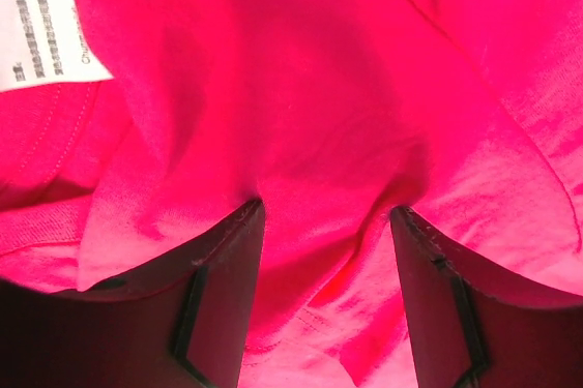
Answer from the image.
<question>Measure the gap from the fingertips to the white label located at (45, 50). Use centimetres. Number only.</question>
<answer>9.8</answer>
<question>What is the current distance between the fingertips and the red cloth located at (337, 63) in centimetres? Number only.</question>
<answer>5.6</answer>
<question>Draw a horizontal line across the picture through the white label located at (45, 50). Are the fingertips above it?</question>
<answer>no</answer>
